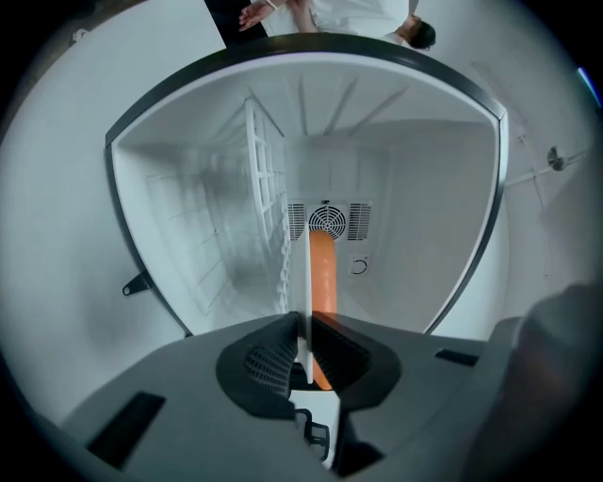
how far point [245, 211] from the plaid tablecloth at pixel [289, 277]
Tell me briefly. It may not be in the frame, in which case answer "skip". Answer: skip
